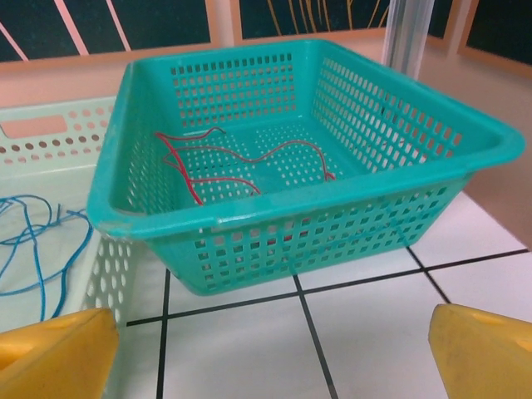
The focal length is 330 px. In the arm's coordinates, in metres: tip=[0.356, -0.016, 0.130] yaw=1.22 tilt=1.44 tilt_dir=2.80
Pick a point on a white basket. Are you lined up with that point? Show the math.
White basket: at (51, 166)
Where the gripper would land, going straight down: below the picture
Offset right in the picture ≈ -0.269 m
Offset up in the picture ≈ 0.295 m
Picture right, in the arm's axes = (cos(yaw), sin(yaw)) = (cos(1.22), sin(1.22)) = (0.344, 0.939)
Picture up, in the arm's axes = (-sin(yaw), cos(yaw)) = (-0.939, 0.344)
Move = offset right * picture right + offset up * picture up = -0.269 * (0.344, 0.939) + 0.295 * (-0.939, 0.344) = (-0.370, -0.151) m
New position = tip + move = (0.356, -0.016) + (-0.370, -0.151) = (-0.014, -0.167) m
Distance to move = sqrt((-0.370)^2 + (-0.151)^2) = 0.400 m
Lined up (within 0.02 m)? 0.400 >= 0.02, so no
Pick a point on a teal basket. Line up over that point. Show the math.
Teal basket: at (401, 147)
Where the gripper would land, going straight down: below the picture
Offset right in the picture ≈ 0.117 m
Offset up in the picture ≈ 0.214 m
Picture right, in the arm's axes = (cos(yaw), sin(yaw)) = (cos(1.22), sin(1.22)) = (0.344, 0.939)
Picture up, in the arm's axes = (-sin(yaw), cos(yaw)) = (-0.939, 0.344)
Move = offset right * picture right + offset up * picture up = 0.117 * (0.344, 0.939) + 0.214 * (-0.939, 0.344) = (-0.161, 0.183) m
New position = tip + move = (0.356, -0.016) + (-0.161, 0.183) = (0.195, 0.167) m
Distance to move = sqrt((-0.161)^2 + 0.183^2) = 0.244 m
Lined up to begin with (within 0.02 m)? 0.244 >= 0.02, so no
